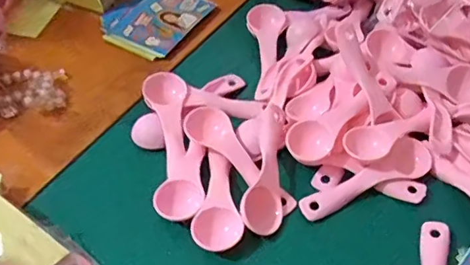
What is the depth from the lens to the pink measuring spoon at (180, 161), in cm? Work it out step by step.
Edges: (167, 72), (183, 221)
Real size parallel to the image plane: about 12.0 cm
Apparent size = sqrt((183 - 167)^2 + (221 - 72)^2) = 150 px
Focal length: about 510 px
Distance = focal length * real size / apparent size = 510 * 12.0 / 150 = 40.8 cm
